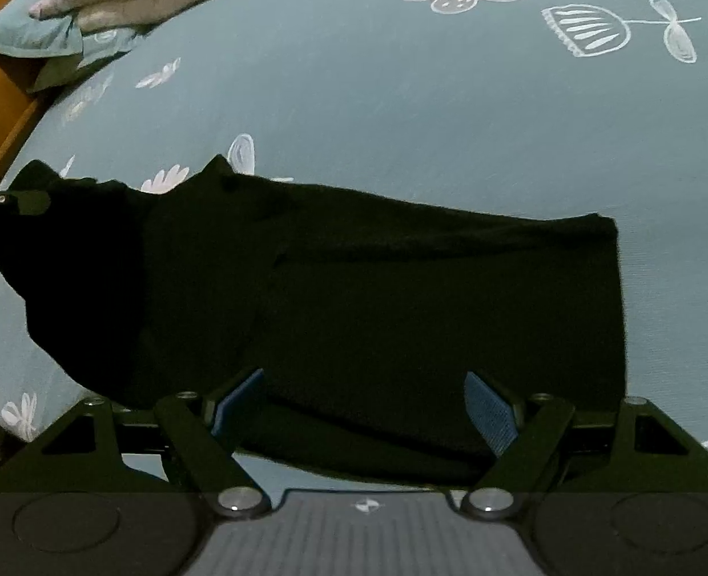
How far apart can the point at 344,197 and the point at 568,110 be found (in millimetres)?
192

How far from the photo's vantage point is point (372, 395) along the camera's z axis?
0.796 ft

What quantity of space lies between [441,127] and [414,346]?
18.3 centimetres

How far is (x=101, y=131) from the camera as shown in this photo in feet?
2.127

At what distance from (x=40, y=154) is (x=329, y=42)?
80.7 cm

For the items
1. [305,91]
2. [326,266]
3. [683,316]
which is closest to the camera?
[683,316]

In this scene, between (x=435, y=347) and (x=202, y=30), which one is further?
(x=202, y=30)

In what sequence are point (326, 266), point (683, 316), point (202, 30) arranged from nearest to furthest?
point (683, 316)
point (326, 266)
point (202, 30)

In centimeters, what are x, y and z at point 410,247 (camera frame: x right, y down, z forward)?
(3.6, -2.6, 27.3)

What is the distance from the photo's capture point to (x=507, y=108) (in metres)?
0.306

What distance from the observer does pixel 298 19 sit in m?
0.533

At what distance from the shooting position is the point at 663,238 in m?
0.214

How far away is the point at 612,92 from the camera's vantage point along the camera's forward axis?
0.273m

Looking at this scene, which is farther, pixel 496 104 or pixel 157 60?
pixel 157 60

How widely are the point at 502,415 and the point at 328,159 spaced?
0.968 feet

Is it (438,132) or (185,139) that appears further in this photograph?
(185,139)

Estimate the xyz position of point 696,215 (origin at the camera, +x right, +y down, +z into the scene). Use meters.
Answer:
(0.223, -0.046, 0.209)

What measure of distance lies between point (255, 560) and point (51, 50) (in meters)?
1.367

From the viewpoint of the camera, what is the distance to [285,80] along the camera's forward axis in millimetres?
450

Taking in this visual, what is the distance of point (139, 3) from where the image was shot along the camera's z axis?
829 mm

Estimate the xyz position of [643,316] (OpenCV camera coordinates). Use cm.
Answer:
(16.5, 1.8, 20.2)

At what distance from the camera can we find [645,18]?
0.291 metres

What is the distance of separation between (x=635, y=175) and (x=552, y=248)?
8.9 cm
